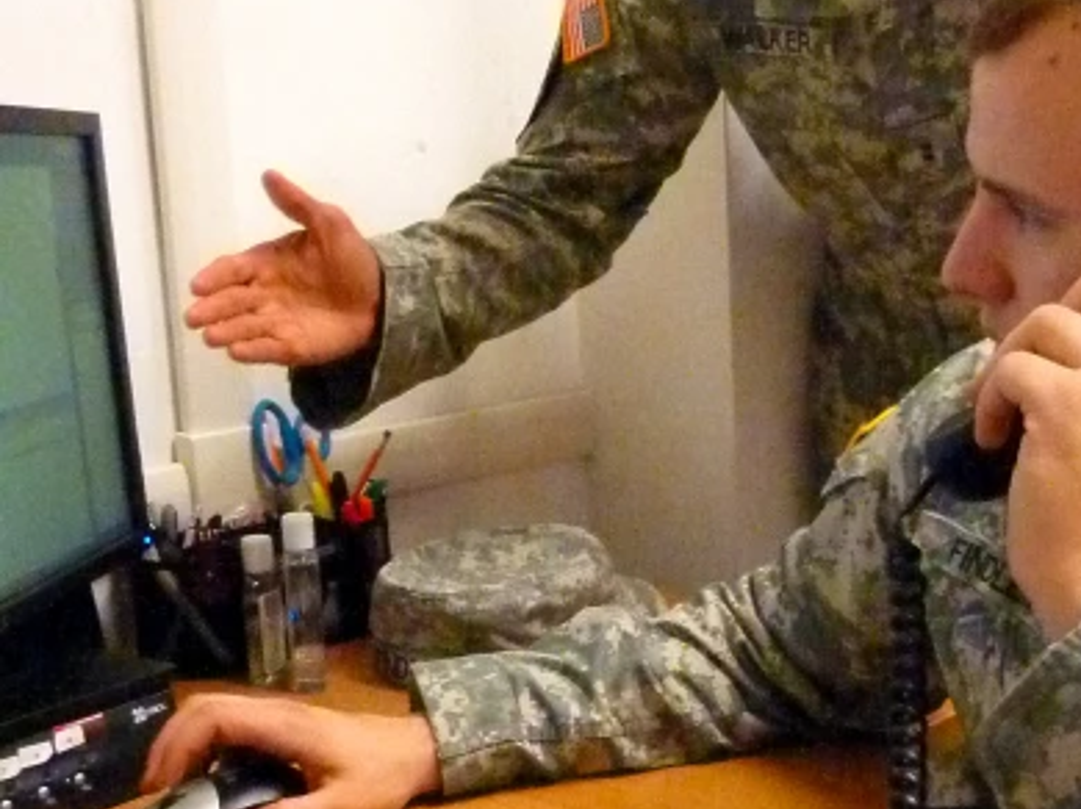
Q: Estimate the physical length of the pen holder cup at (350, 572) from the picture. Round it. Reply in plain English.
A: I'd say 0.1 m.
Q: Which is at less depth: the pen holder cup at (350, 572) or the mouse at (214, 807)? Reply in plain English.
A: The nearer one is the mouse.
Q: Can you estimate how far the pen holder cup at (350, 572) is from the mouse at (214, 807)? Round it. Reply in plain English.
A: Roughly 0.4 m in a straight line.
